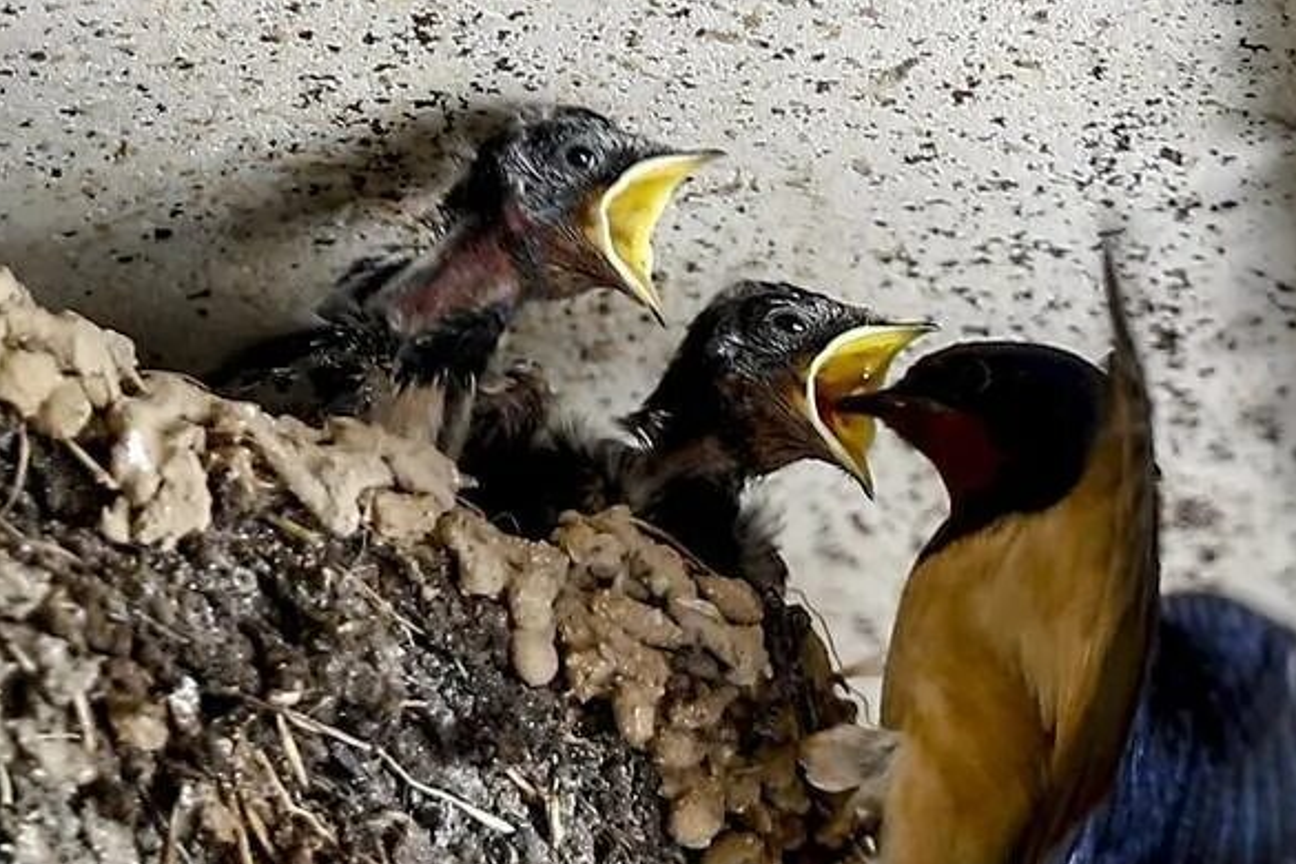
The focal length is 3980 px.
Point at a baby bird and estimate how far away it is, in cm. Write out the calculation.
Position in the image: (475, 278)
Endpoints: (269, 410), (710, 156)
Apparent span = √((710 - 269)² + (410 - 156)²) = 509 px
Actual span ≈ 6.5 cm
Depth = focal length · actual span / apparent span = 3980 · 6.5 / 509 = 50.8 cm
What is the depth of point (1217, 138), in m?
0.498
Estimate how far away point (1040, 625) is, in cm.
48.6
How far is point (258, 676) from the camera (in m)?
0.453
